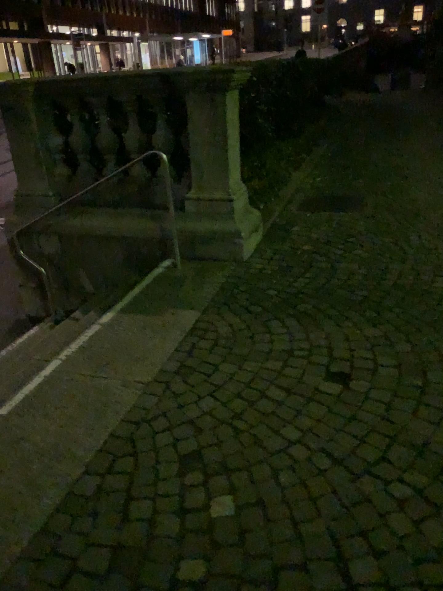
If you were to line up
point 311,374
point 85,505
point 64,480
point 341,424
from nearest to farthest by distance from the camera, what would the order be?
point 85,505 → point 64,480 → point 341,424 → point 311,374

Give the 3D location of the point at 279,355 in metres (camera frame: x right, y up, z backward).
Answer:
(0.32, -0.36, -2.66)

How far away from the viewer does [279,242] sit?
431cm

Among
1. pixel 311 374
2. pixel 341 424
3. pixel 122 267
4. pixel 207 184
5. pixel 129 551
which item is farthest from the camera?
pixel 122 267

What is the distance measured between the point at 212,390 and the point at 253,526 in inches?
31.7

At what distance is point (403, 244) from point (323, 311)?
1.35 meters

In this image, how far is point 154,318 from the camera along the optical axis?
314 centimetres

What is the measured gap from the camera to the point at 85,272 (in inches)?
176

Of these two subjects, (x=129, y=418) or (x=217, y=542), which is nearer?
(x=217, y=542)

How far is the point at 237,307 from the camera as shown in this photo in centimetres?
323

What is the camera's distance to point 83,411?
7.60ft

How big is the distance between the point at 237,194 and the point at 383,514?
276 centimetres

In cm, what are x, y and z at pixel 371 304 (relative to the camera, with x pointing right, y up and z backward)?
(96, -10, -310)

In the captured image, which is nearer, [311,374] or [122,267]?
[311,374]

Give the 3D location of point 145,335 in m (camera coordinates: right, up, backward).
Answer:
(-0.45, -0.28, -2.95)

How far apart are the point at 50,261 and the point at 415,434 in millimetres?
3577

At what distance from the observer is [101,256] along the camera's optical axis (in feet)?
14.3

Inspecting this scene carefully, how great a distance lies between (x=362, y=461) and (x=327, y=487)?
0.64 feet

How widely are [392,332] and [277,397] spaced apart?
2.85ft

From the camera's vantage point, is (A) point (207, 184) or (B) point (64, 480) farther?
(A) point (207, 184)

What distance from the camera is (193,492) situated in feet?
6.04

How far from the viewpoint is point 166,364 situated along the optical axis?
2639 millimetres

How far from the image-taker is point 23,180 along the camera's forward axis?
4434 millimetres
